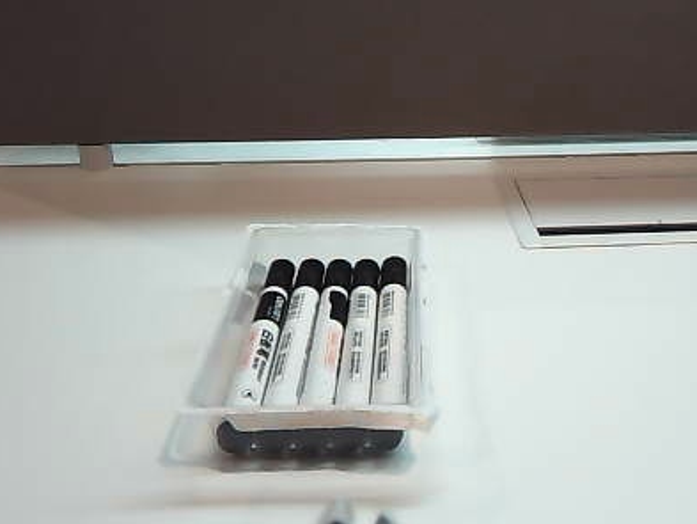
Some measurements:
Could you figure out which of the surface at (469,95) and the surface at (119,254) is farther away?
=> surface at (469,95)
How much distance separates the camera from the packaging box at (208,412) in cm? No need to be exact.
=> 33
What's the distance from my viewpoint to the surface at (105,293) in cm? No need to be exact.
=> 47
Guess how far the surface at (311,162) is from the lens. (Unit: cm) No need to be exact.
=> 64
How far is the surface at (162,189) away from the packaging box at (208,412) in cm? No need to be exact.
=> 30
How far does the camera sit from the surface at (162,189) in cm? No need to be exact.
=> 60
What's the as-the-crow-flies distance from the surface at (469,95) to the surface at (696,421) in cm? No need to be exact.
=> 32
